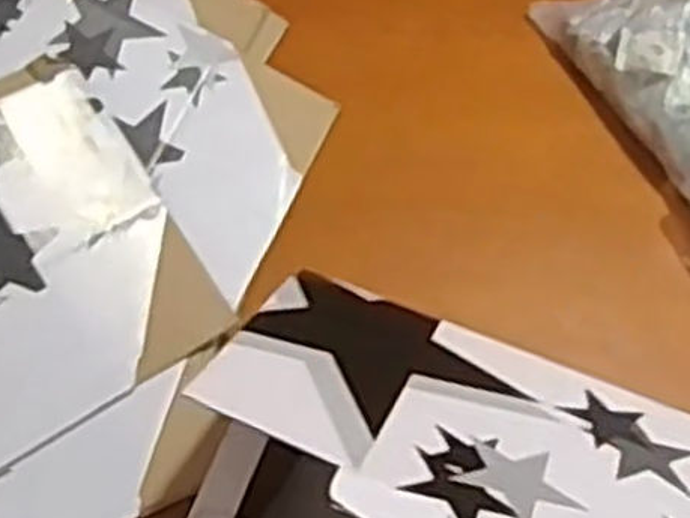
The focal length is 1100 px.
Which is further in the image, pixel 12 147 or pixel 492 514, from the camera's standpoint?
pixel 12 147

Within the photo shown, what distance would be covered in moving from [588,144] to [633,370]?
15.2 centimetres

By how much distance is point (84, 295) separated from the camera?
2.074ft

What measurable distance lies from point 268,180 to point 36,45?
0.556 ft

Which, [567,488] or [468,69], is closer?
[567,488]

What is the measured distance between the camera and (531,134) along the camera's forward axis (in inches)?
27.72

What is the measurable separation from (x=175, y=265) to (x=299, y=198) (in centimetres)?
9.6

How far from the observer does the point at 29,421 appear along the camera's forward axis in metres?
0.612

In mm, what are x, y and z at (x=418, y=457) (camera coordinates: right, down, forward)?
(30, 79, 448)

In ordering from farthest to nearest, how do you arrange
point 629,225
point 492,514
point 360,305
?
point 629,225 > point 360,305 > point 492,514

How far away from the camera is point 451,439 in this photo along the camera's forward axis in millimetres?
465

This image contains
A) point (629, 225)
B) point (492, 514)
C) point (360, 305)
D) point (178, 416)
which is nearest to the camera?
point (492, 514)

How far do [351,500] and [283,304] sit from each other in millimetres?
132

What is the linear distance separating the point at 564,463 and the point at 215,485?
15.8 cm

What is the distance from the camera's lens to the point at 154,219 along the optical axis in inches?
25.61

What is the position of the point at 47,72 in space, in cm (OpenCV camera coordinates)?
(-18.0, -11.3, 66.8)

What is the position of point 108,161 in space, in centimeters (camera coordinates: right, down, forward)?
(-13.9, -5.8, 65.5)

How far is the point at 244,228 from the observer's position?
0.679 m

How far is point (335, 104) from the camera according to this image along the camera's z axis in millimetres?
731

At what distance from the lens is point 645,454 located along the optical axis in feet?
1.610

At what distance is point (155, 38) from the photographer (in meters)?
0.708

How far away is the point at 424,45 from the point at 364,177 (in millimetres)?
102
